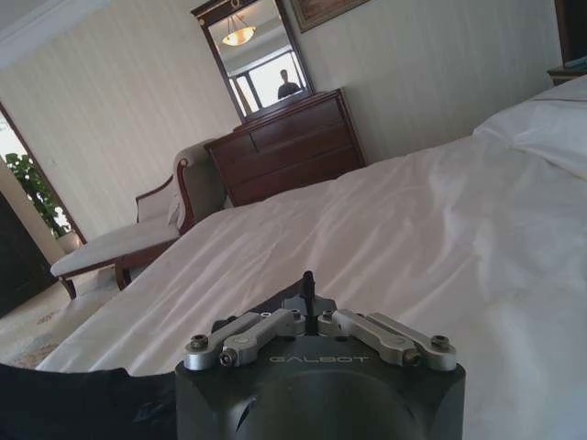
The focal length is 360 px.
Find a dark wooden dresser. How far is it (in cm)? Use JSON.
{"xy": [303, 146], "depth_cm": 276.5}
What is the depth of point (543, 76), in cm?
270.6
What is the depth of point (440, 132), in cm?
301.0
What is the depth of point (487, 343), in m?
0.377
